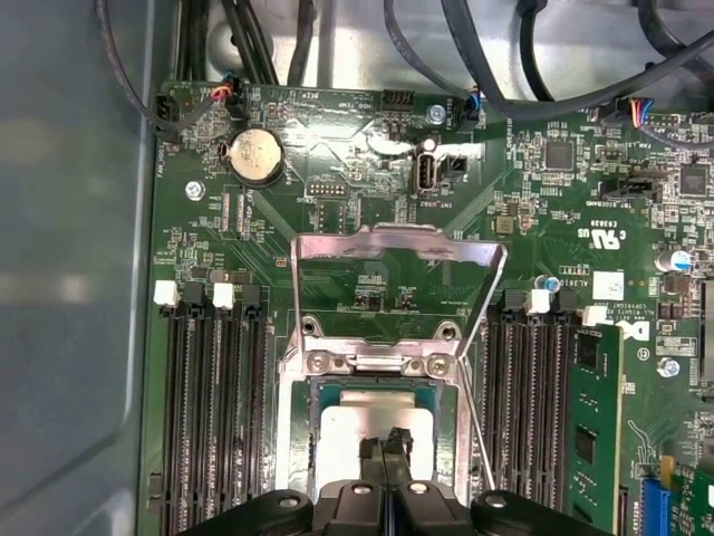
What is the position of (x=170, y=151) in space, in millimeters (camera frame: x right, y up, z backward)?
(-74, 49, -174)

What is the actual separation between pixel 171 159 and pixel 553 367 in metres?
0.17

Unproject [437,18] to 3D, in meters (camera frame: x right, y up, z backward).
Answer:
(0.037, 0.114, -0.195)

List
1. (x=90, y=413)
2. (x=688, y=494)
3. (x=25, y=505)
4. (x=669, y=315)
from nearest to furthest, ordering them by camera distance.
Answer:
(x=25, y=505), (x=90, y=413), (x=688, y=494), (x=669, y=315)

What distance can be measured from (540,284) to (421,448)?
81 mm

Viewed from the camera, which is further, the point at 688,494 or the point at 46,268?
the point at 688,494

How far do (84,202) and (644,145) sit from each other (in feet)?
0.70

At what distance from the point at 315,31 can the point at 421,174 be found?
3.33 inches

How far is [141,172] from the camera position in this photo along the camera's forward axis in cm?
16.7

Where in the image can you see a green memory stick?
(597, 414)

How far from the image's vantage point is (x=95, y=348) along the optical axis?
14.1 cm

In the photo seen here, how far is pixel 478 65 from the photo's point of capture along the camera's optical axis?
14.0 centimetres

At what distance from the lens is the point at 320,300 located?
17.6 cm

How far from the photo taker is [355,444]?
167mm

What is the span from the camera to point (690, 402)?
18.2cm

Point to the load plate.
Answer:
[392, 235]

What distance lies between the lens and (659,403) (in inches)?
7.16

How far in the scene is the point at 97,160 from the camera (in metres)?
0.14

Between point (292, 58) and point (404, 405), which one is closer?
point (404, 405)
